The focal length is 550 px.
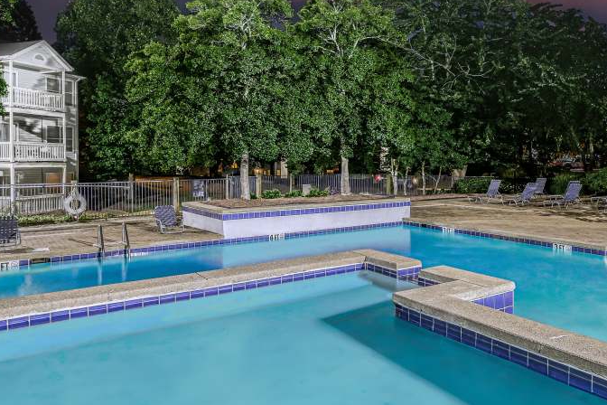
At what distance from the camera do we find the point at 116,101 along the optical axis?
27158 millimetres

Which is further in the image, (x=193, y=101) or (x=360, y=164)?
(x=360, y=164)

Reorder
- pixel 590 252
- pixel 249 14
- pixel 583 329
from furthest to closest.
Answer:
pixel 249 14 → pixel 590 252 → pixel 583 329

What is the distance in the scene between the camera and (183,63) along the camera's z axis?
17882 millimetres

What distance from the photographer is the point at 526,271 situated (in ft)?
33.3

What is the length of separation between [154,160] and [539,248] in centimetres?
1324

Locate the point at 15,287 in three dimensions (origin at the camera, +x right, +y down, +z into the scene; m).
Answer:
(-4.62, 1.34, 9.44)

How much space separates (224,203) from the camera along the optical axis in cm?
1512

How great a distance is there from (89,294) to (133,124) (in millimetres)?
18956

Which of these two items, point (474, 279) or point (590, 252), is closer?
point (474, 279)

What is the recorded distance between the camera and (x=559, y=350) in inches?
199

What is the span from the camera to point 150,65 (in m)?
19.3

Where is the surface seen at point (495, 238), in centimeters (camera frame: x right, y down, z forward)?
(461, 84, 1294)

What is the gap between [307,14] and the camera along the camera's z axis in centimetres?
1814

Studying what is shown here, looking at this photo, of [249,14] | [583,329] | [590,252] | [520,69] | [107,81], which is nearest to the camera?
[583,329]

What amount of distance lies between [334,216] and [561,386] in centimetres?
1015

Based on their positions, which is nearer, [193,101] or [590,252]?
[590,252]

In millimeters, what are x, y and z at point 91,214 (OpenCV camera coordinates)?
(-6399, 323, 17414)

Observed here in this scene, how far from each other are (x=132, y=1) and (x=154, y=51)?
15116 mm

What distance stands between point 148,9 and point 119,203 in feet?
51.5

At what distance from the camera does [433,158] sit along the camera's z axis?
2269 centimetres

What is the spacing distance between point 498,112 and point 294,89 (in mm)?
11338

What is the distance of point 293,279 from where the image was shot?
937 cm
